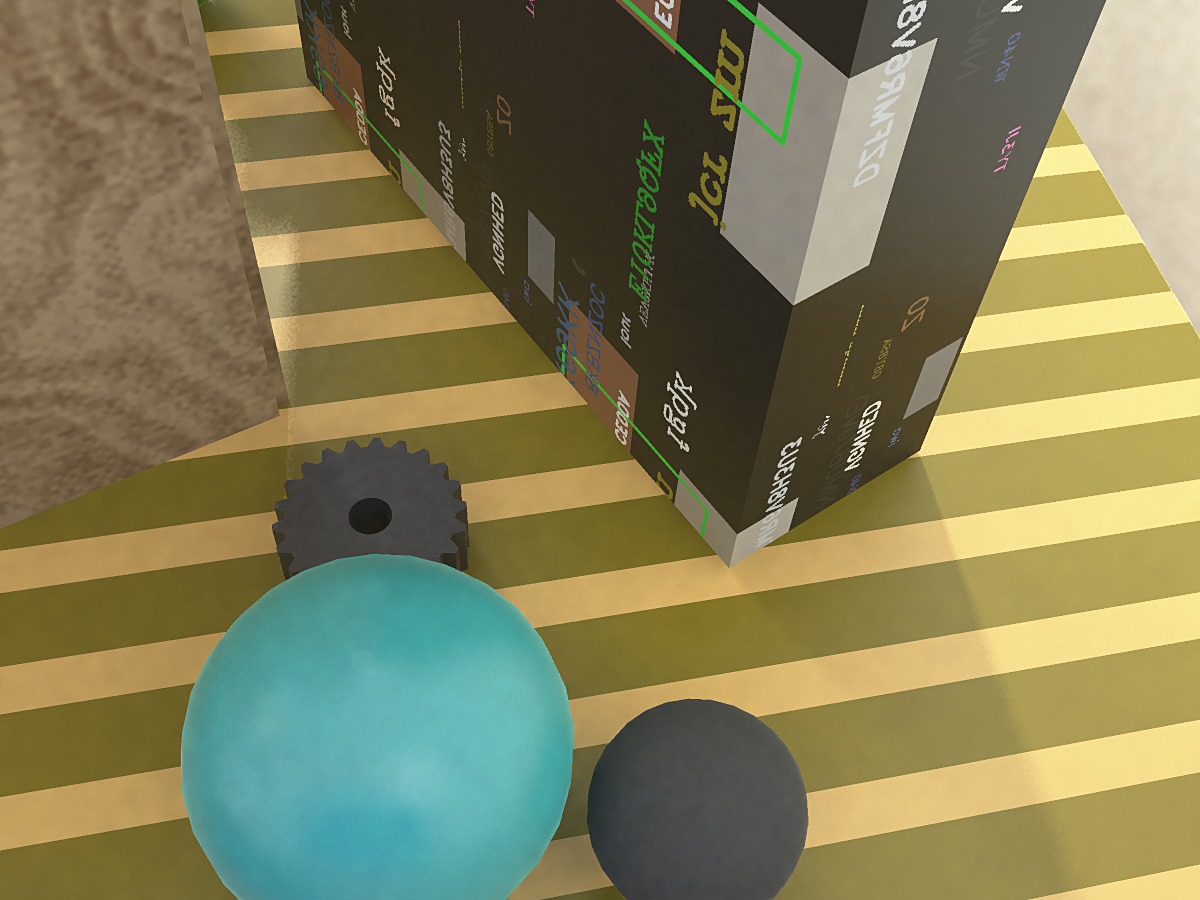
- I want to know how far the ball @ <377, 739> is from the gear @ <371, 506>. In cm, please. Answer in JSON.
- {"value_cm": 9.2}
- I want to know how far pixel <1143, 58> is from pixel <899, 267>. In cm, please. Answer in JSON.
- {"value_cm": 56.1}
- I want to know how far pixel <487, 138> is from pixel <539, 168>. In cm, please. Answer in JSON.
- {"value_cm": 2.2}
